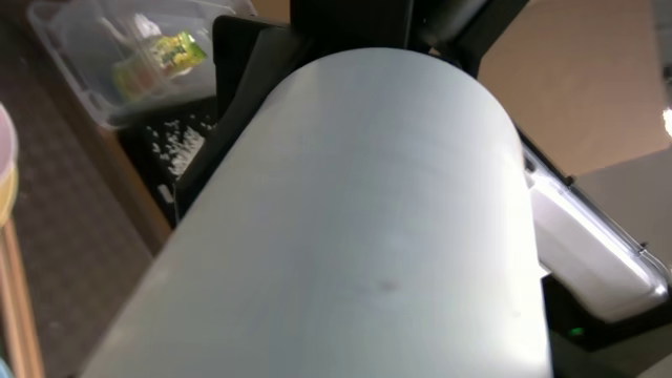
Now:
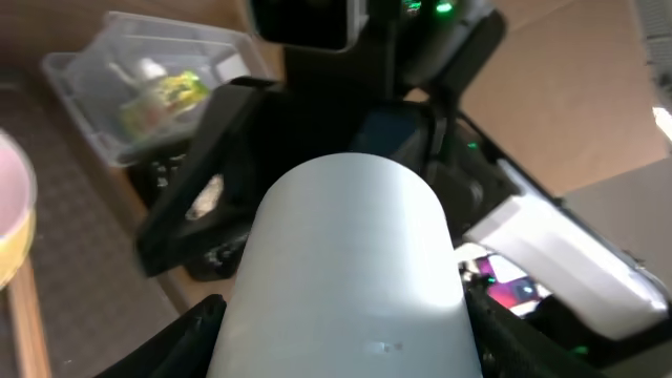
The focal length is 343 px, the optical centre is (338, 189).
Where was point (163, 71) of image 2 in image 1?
[158, 31]
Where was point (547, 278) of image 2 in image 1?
[550, 257]
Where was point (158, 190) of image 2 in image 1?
[153, 156]
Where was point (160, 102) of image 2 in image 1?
[155, 63]
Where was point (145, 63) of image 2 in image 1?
[139, 20]
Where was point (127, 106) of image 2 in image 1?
[120, 65]
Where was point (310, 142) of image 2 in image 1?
hidden
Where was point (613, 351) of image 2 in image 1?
[611, 333]
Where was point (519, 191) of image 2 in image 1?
[531, 167]
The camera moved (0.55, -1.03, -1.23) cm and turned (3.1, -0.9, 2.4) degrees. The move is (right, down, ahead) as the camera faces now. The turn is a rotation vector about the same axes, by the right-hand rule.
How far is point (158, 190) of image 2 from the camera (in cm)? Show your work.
Same point in image 1: (153, 156)
Lens distortion: small
Corrected for the turn = (153, 156) rotated by (-3.1, 0.9, -2.4) degrees = (160, 182)
Parallax in y = 182 - 190 = -8 px, too small to triangulate
Depth: about 43.0 cm
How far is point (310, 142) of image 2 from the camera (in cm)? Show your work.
Same point in image 1: hidden, so can't triangulate
Depth: about 15.0 cm
